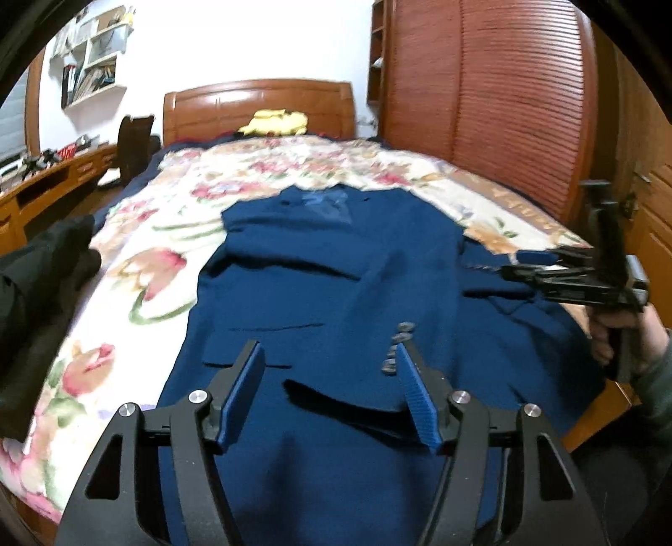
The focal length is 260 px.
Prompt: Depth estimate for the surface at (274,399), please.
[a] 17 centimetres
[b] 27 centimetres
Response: [a]

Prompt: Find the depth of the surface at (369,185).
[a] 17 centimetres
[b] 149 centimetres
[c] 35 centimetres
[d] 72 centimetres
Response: [d]

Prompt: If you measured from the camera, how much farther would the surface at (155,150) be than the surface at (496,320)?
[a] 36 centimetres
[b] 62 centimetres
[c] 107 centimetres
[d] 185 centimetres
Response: [c]

